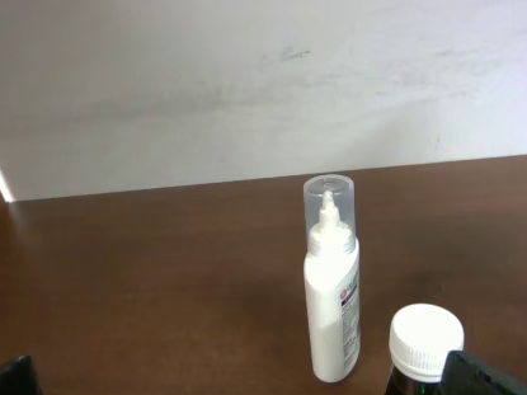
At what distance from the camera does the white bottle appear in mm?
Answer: 245
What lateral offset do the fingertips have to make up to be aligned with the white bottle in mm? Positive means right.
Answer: +53
